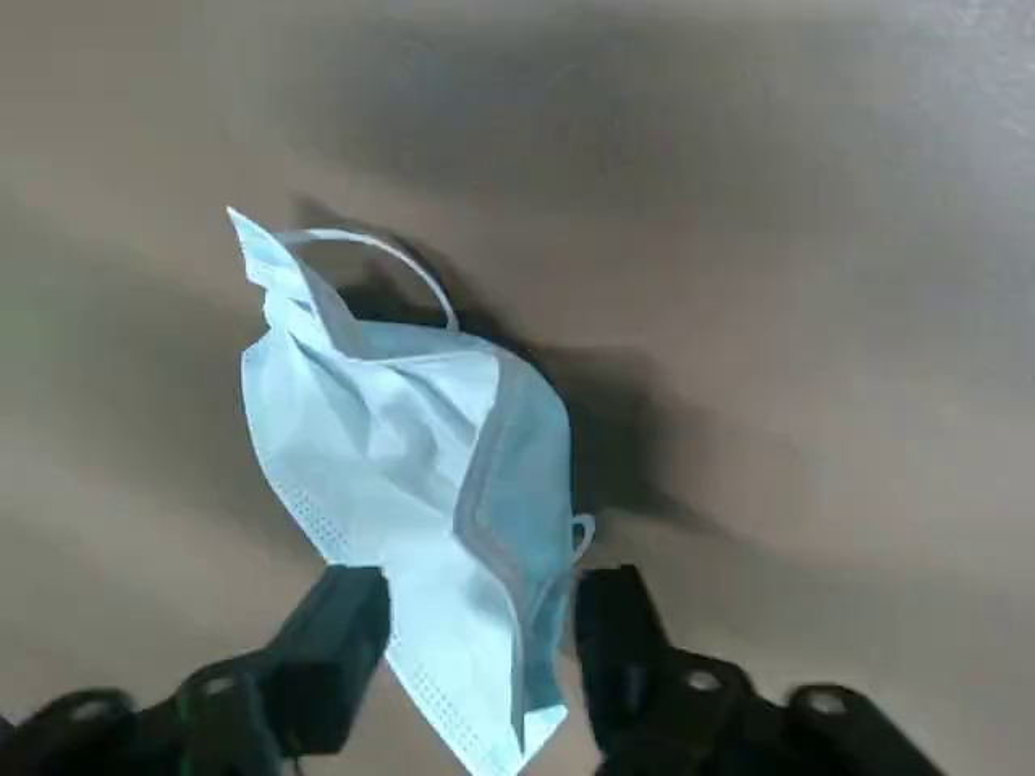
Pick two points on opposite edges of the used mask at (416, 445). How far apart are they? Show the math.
True size ≈ 14.1 cm
Endpoints: (278, 235), (555, 655)
Size in the image = √((555 − 278)² + (655 − 235)²) = 503 px
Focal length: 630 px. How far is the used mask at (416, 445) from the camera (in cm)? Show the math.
Distance = focal length × true size / size in the image = 630 × 14.1 / 503 = 17.7 cm
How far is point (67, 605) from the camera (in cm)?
37.1
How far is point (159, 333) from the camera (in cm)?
23.1
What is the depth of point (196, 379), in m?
0.234
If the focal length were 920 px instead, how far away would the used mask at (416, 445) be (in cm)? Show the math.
Distance = focal length × true size / size in the image = 920 × 14.1 / 503 = 25.8 cm
